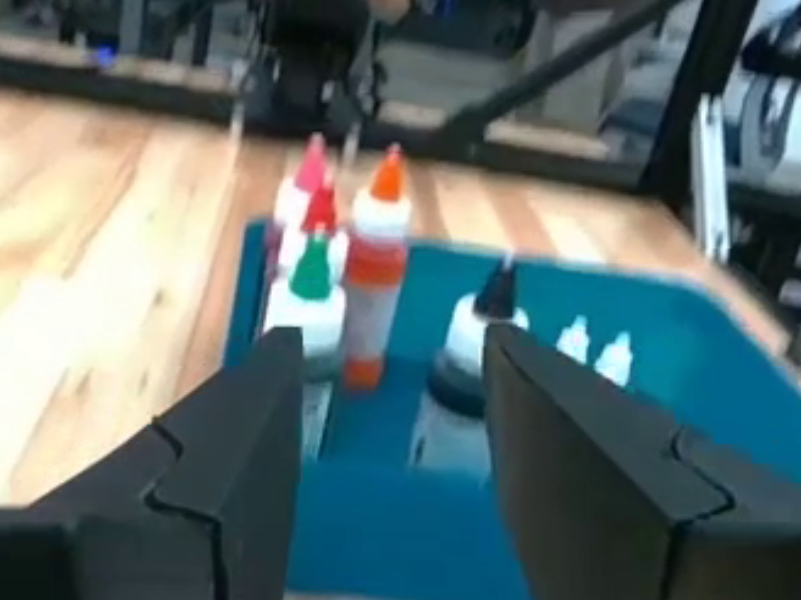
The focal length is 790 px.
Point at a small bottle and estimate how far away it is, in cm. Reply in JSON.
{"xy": [379, 220], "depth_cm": 37.4}
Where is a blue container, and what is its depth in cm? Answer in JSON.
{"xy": [401, 535], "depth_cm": 26.8}
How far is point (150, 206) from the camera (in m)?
0.578
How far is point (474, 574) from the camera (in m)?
0.278
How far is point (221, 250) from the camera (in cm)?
53.2
